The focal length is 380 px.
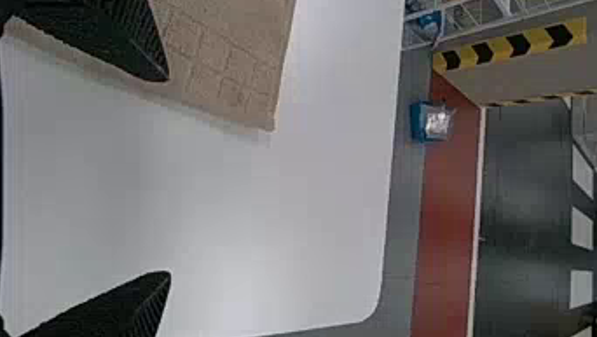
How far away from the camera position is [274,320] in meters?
0.365

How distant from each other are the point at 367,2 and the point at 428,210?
6.348 feet

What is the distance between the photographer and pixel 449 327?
2396 mm

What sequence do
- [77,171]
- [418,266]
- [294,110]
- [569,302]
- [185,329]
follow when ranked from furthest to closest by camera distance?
[569,302] > [418,266] > [294,110] > [185,329] > [77,171]

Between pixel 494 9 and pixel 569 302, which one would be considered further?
pixel 569 302

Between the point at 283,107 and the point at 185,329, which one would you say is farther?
the point at 283,107

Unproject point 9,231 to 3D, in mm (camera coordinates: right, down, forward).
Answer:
(-170, 37, 230)

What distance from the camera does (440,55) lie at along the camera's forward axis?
227.8 cm

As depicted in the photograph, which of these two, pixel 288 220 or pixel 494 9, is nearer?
pixel 288 220

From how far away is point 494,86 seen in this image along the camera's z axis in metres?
2.433

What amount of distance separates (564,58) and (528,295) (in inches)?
104.56

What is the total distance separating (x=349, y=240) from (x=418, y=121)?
5.791 ft

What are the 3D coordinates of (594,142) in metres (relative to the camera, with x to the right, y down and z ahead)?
(5.138, -0.457, 6.249)

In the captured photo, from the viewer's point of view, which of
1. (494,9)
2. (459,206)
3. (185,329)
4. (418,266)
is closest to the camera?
(185,329)

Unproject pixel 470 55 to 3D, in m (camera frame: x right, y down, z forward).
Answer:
(1.002, -0.661, 2.155)

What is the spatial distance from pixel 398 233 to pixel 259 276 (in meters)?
1.757

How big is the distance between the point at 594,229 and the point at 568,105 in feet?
9.561

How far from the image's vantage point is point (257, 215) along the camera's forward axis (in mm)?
356

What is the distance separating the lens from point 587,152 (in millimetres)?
6176

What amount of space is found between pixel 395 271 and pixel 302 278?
5.609 feet

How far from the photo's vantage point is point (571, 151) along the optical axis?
536.3 cm

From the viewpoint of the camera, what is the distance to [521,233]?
3548 mm

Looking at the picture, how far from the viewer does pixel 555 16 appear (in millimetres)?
1809
